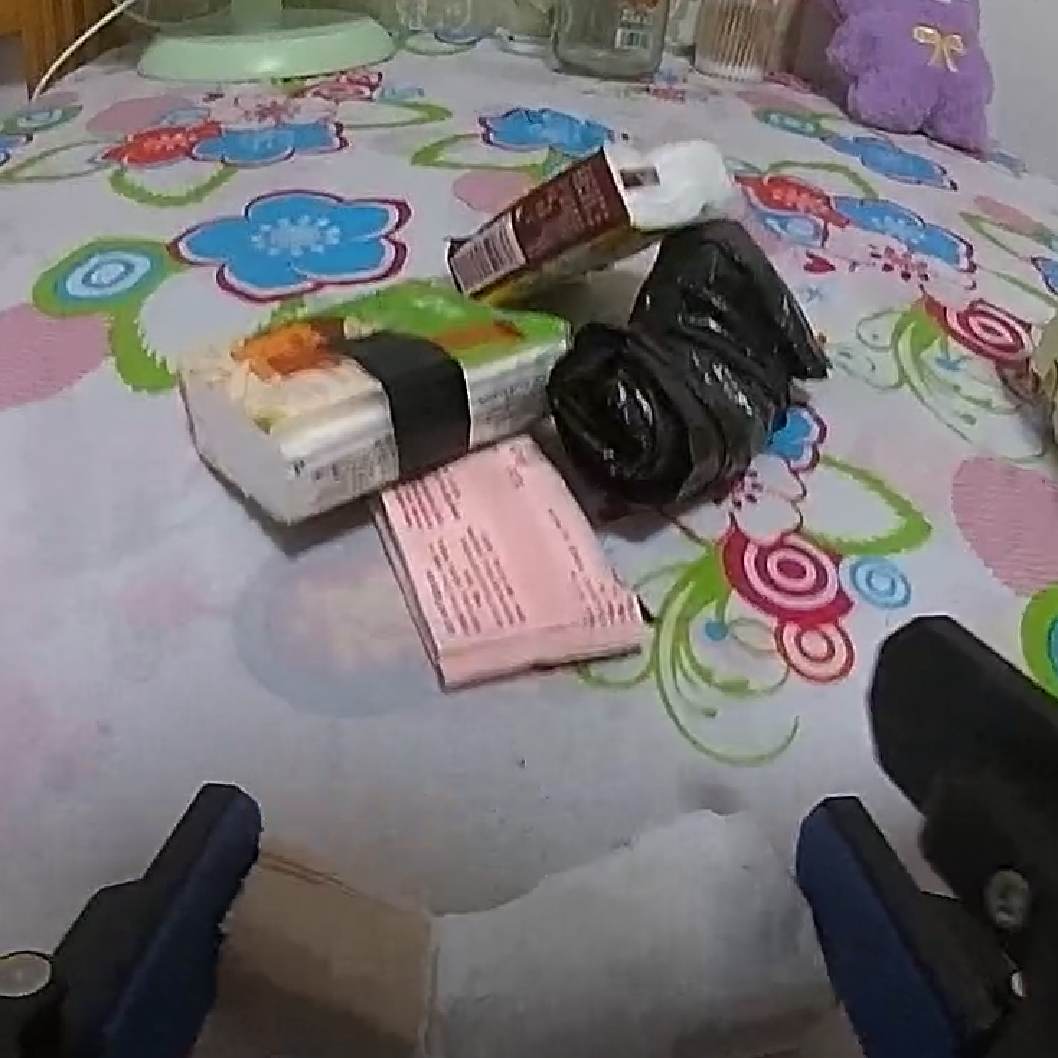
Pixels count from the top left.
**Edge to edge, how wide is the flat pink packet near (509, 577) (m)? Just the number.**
0.039

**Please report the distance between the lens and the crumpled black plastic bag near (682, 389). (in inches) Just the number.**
6.7

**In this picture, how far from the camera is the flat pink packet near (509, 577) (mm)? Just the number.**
164

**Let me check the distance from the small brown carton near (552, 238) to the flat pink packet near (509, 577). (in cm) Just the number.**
10.0

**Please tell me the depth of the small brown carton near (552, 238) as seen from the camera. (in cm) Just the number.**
21.5

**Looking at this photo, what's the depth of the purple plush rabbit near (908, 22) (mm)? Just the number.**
496

